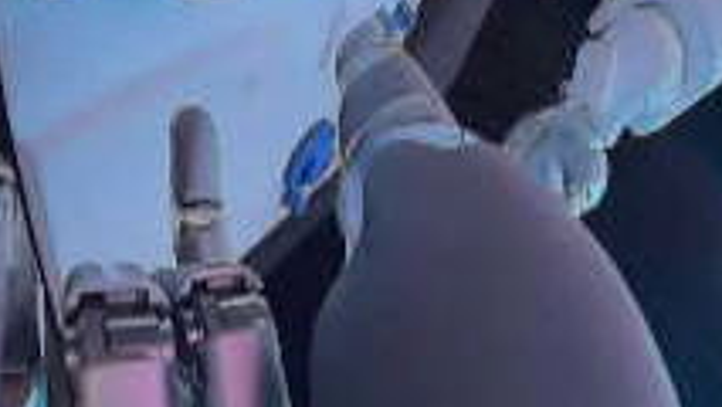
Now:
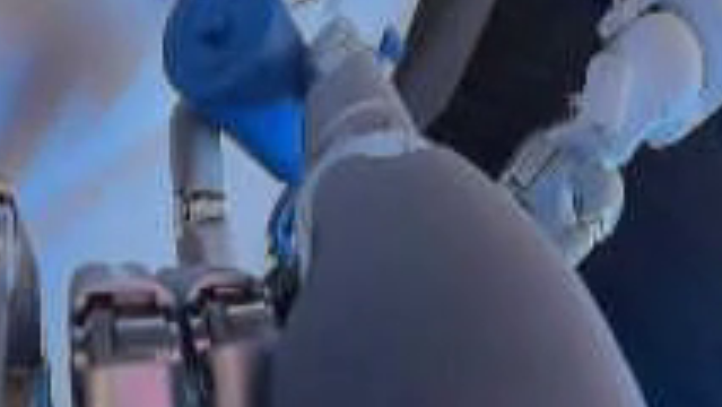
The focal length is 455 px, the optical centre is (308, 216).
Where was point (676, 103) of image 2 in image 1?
[657, 95]
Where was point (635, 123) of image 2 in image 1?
[619, 110]
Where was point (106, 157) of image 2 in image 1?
[173, 53]
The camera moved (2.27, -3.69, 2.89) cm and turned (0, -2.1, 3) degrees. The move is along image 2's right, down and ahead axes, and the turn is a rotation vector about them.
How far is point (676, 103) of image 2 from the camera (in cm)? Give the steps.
Match in image 1: (657, 95)
Lens distortion: too large to triangulate
Estimated depth ≈ 29.9 cm
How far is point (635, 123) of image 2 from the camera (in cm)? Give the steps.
Match in image 1: (619, 110)
Lens distortion: too large to triangulate
Estimated depth ≈ 30.9 cm
